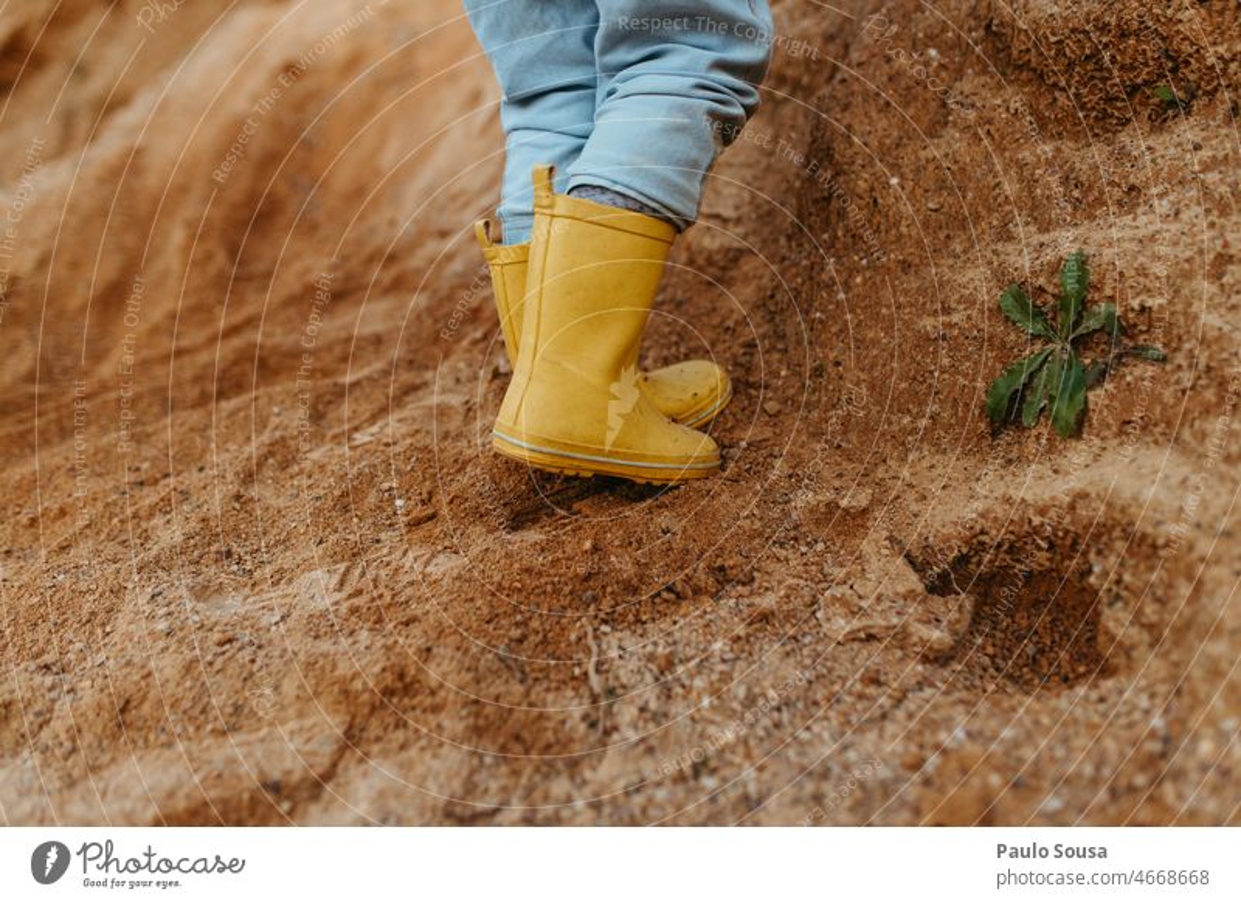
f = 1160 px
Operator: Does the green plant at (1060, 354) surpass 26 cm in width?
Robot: Nope
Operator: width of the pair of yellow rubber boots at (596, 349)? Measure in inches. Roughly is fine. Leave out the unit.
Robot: 6
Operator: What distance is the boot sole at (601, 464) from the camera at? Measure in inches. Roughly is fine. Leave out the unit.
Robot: 34
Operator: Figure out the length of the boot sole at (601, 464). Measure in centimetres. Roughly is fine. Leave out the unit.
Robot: 17
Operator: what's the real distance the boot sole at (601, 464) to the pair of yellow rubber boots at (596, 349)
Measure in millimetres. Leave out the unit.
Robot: 85
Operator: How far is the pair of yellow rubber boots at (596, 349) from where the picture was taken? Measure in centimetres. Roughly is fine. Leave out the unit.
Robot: 84
